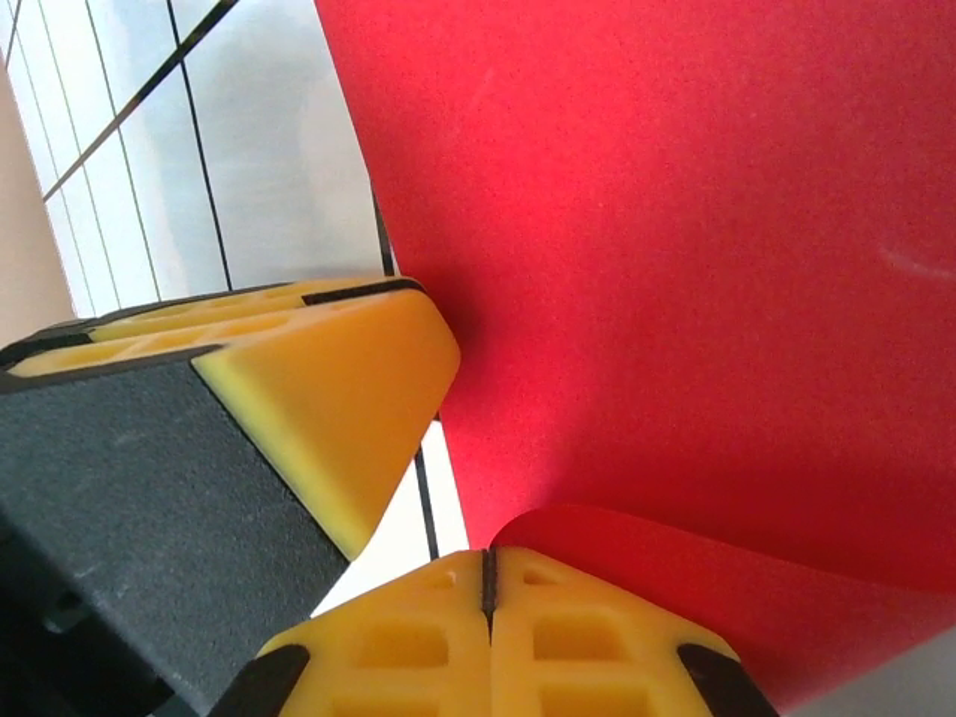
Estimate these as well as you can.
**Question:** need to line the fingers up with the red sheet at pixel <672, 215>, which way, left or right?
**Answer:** Right

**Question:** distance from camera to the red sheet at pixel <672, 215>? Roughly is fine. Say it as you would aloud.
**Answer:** Seventy-three millimetres

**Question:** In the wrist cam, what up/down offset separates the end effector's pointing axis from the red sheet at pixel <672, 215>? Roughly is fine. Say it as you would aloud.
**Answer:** Up: fifty-six millimetres

